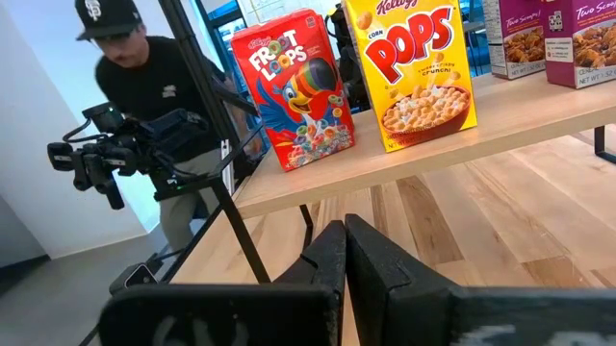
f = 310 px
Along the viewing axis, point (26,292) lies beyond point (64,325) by 680 mm.
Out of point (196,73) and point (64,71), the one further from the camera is point (64,71).
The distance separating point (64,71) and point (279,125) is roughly 3039 mm.
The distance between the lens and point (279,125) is 272 mm.
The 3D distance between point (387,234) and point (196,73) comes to 578 mm.
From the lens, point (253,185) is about 285 mm away.
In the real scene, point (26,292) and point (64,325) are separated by 1119 mm, point to point.
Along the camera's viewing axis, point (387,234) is 406 mm out.
